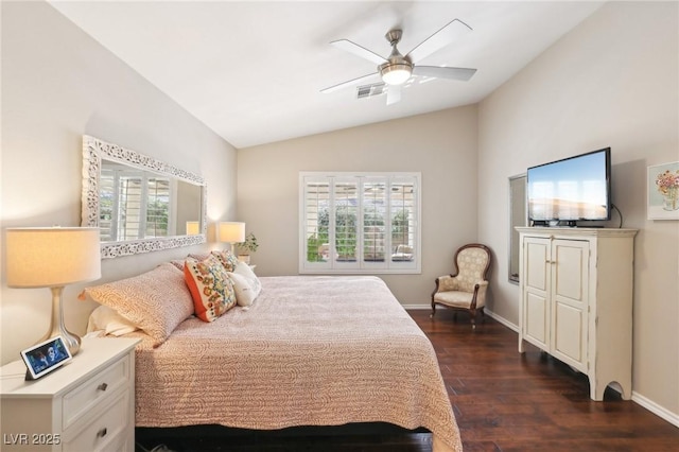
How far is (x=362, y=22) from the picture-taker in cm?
229

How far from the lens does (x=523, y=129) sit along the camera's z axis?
3.80 m

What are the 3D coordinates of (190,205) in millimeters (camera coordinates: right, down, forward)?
(-1599, -222, 3281)

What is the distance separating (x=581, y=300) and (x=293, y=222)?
3.69m

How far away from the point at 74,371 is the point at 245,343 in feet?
2.37

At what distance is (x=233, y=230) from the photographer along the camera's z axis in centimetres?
390

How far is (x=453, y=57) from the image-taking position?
10.3ft

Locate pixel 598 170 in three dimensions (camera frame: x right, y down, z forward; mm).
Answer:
(2144, -460, 2527)

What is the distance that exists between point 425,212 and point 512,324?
1.95 meters

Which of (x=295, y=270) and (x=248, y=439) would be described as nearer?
(x=248, y=439)

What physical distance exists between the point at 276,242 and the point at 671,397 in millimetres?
4413

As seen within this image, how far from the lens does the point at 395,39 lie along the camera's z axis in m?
2.47

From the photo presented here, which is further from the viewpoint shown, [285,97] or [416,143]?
[416,143]

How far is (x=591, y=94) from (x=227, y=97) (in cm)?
345

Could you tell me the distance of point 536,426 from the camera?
2047 millimetres

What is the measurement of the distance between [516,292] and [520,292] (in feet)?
2.53

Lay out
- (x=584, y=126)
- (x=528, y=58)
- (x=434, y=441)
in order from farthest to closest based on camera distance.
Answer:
(x=528, y=58) > (x=584, y=126) > (x=434, y=441)

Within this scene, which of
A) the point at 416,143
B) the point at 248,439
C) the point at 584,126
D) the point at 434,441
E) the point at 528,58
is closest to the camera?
the point at 434,441

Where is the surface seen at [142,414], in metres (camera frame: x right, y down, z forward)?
(-1.06, 1.01, 1.64)

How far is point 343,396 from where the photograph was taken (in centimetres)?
165

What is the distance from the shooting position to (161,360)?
1642 mm

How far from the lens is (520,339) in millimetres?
3201

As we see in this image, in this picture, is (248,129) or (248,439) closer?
(248,439)
